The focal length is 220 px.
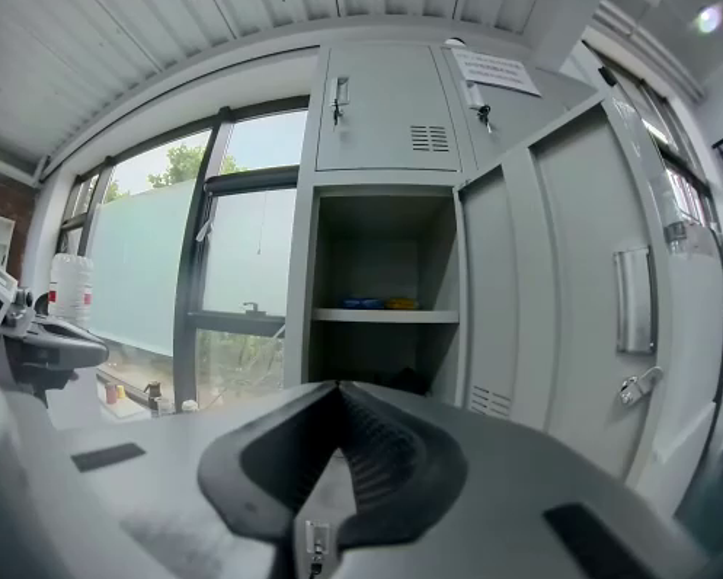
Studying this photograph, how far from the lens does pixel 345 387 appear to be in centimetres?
10.3

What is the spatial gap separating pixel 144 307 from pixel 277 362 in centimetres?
103.8

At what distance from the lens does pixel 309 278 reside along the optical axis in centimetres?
34.1

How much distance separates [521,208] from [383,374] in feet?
2.037

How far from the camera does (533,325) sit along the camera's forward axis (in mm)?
212

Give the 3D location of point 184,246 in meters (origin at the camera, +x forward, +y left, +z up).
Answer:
(1.033, 1.030, 0.234)

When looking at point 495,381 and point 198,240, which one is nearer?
point 495,381

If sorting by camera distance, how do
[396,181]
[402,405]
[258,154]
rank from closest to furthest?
[402,405]
[396,181]
[258,154]

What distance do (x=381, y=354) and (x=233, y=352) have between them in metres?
0.836

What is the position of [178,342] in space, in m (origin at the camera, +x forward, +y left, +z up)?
(0.989, 1.014, -0.320)

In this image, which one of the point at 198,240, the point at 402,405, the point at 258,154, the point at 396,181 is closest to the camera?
the point at 402,405

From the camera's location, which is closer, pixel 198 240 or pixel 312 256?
pixel 312 256

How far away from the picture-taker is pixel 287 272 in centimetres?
105.9

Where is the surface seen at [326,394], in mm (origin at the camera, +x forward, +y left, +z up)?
(100, 16, -51)

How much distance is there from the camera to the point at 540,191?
0.653ft

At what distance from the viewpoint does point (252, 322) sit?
1.015 m

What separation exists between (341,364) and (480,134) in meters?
0.735

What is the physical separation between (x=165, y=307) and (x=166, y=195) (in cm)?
79.8

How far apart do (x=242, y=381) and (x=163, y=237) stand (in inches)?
41.95

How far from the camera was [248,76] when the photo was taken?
0.904m

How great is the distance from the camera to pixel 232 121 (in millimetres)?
1178

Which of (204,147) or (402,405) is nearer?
(402,405)

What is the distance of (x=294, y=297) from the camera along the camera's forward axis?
33.1 centimetres
